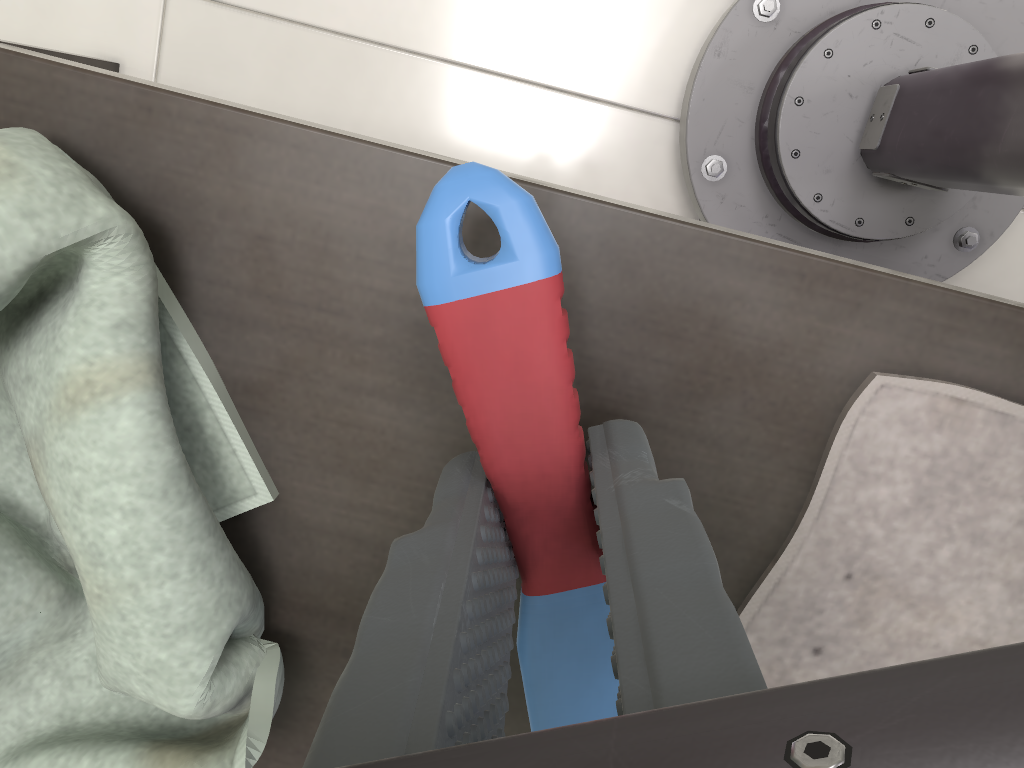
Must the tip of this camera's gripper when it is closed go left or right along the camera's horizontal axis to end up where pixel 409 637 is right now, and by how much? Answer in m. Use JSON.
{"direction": "left", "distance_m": 0.022}

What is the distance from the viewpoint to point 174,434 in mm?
188

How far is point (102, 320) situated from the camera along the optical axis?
0.179 metres

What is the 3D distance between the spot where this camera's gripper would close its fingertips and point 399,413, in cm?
4.8

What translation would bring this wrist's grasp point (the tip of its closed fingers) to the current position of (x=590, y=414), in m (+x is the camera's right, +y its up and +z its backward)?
(0.010, 0.015, -0.025)

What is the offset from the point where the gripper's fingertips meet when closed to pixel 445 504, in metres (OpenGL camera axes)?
(-0.021, 0.000, 0.027)

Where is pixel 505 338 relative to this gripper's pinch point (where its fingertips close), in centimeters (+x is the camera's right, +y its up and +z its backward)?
(-1.0, 3.0, 3.1)

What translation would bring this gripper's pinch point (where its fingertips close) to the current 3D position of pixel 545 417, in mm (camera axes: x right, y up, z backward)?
(-3, 16, 30)

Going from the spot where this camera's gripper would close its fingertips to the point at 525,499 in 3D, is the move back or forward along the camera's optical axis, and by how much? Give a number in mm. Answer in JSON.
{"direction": "back", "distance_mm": 25}

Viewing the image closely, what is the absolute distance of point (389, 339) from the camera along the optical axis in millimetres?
206

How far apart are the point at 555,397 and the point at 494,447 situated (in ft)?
0.047

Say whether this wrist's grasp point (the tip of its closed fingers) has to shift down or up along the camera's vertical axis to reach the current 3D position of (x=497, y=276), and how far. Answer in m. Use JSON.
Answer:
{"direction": "up", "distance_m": 0.041}

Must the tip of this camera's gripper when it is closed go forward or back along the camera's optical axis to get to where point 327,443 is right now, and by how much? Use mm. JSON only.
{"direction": "forward", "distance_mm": 30}

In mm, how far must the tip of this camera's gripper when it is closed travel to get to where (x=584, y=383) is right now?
33

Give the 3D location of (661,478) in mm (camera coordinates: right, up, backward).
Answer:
(37, -23, -213)

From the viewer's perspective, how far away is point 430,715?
9.8 centimetres

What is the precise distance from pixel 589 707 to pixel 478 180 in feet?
0.358

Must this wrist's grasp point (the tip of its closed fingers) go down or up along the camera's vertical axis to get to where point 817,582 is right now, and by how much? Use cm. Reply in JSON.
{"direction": "down", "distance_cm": 2.7}

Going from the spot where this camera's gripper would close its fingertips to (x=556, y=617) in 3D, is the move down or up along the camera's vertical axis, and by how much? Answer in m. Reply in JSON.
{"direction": "down", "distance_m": 0.025}

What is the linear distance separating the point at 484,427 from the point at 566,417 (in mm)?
15
